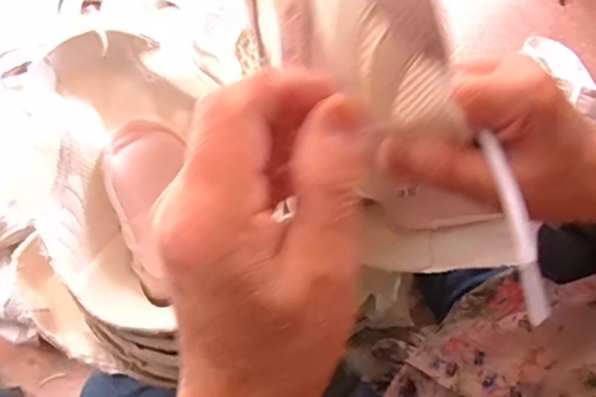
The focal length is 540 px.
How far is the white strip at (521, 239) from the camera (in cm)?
21.1
